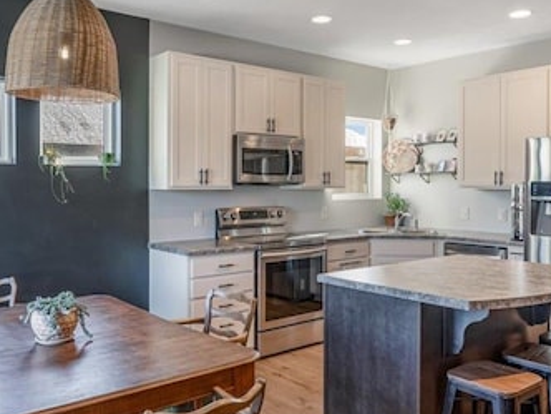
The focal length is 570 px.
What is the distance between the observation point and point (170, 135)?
171 inches

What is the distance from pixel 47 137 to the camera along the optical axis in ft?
13.3

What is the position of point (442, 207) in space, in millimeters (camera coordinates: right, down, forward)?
(1717, -1, 5838)

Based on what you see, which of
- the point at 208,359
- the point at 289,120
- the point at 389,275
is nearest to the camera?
the point at 208,359

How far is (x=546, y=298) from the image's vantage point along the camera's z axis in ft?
7.65

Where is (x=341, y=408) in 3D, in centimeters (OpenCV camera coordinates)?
(33, 101, 286)

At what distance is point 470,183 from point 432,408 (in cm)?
311

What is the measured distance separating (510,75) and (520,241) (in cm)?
143

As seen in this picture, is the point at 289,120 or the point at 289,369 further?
the point at 289,120

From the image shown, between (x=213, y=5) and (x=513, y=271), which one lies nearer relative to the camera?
(x=513, y=271)

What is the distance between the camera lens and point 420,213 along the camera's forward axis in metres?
6.08

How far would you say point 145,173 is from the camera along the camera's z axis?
451cm

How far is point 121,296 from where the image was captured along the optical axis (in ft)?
14.5

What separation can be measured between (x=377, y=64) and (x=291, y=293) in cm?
284

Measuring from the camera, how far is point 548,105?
15.1 feet

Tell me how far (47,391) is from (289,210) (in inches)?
152

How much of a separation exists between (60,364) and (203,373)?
52 centimetres

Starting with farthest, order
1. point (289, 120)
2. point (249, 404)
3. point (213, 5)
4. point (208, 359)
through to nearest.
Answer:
point (289, 120)
point (213, 5)
point (208, 359)
point (249, 404)

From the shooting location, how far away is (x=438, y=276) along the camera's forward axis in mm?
2766

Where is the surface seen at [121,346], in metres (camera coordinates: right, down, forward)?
(-0.60, 0.54, 2.22)

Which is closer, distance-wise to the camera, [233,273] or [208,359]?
[208,359]

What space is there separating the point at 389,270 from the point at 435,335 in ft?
1.79

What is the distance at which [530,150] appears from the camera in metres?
4.31
